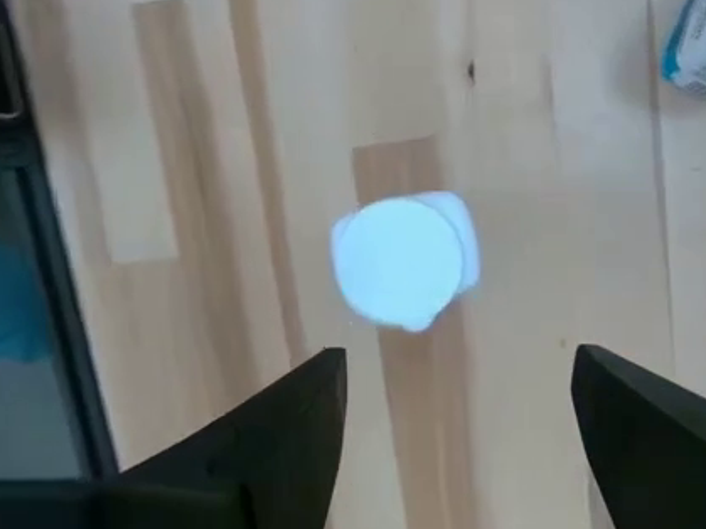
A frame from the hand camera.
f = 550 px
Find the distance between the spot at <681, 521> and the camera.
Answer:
roughly 6.6 centimeters
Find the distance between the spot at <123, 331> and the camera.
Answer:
roughly 27.5 centimeters
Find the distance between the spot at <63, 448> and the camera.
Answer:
roughly 102.9 centimeters
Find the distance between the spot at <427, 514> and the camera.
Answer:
roughly 26.3 centimeters
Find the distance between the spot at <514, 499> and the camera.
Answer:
roughly 25.4 centimeters
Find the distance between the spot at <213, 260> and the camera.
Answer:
roughly 26.2 centimeters
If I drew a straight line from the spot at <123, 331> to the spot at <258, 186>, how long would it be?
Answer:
roughly 9.7 centimeters
